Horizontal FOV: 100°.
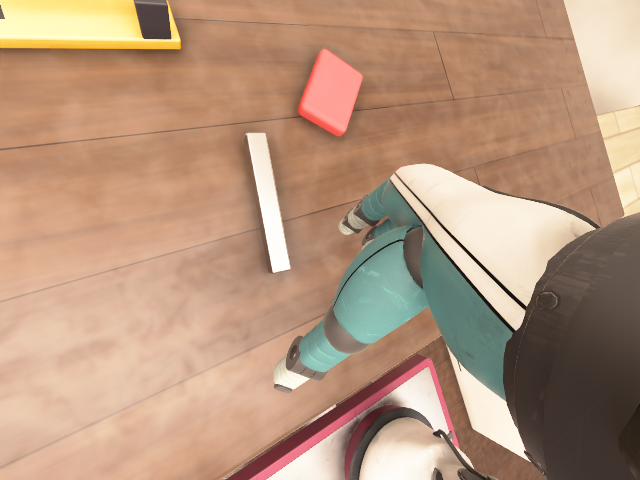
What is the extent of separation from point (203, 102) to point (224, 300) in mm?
249

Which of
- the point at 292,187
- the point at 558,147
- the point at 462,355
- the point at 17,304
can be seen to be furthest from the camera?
the point at 558,147

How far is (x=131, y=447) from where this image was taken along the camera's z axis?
10.88 inches

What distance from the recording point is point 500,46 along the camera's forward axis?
2.061ft

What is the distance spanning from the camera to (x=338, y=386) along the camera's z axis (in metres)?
0.376

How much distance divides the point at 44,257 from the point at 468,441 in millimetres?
2217

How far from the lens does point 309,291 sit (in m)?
0.373

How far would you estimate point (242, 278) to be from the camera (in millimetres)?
338

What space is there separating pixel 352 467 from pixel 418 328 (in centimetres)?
22.5

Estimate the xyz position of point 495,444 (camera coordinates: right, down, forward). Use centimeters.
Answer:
(114.6, 133.6, 176.7)

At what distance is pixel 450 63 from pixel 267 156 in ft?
1.518

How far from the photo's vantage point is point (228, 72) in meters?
0.358

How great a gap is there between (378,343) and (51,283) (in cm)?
39.7

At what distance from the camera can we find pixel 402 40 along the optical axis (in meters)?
0.498

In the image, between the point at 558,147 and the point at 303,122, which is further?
the point at 558,147

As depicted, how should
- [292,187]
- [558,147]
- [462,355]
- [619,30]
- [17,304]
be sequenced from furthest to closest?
1. [619,30]
2. [558,147]
3. [292,187]
4. [17,304]
5. [462,355]

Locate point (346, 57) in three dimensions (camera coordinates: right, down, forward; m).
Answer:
(0.043, -0.298, 0.441)

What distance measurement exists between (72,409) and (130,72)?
0.360m

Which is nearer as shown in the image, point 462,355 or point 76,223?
point 462,355

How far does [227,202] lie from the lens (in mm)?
340

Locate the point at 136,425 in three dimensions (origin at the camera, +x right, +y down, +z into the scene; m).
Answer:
(-0.190, 0.192, 0.280)

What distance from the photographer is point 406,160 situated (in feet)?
1.547

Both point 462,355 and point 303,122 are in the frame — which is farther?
point 303,122
